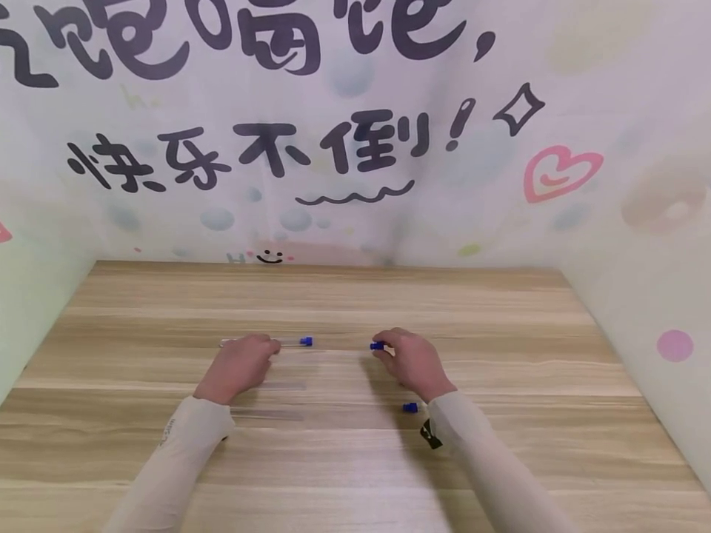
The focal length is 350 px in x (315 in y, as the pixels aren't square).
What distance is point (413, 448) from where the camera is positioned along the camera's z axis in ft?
1.69

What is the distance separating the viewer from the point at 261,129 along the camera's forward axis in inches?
19.52

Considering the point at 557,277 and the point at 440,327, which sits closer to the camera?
the point at 440,327

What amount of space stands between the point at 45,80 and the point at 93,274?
41.8 centimetres

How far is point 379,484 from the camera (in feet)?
1.56

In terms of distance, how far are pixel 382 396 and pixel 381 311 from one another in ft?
0.56

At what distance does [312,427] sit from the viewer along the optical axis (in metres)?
0.52

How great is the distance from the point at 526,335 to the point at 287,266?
1.584ft

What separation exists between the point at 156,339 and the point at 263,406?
23.4 centimetres

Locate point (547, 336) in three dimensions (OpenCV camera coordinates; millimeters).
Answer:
(351, 142, 692)

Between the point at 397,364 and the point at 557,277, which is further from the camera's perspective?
the point at 557,277

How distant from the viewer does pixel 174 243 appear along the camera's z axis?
677mm

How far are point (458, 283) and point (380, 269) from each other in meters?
0.16

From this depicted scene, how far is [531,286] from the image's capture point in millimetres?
775

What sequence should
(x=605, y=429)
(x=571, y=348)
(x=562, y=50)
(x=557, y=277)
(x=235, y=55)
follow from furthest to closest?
(x=557, y=277)
(x=571, y=348)
(x=605, y=429)
(x=562, y=50)
(x=235, y=55)

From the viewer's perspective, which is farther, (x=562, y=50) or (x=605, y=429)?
(x=605, y=429)

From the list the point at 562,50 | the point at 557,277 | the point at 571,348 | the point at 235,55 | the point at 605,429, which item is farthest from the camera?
the point at 557,277

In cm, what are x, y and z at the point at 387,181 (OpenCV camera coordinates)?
(5.0, -15.1, 57.6)

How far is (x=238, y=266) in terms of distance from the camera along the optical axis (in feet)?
2.42

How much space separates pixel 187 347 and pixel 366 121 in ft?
1.63

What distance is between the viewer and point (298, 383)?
1.871 ft

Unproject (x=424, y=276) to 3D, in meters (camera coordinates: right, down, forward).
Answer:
(0.143, 0.024, 0.766)

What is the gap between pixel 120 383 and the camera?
53.4 cm
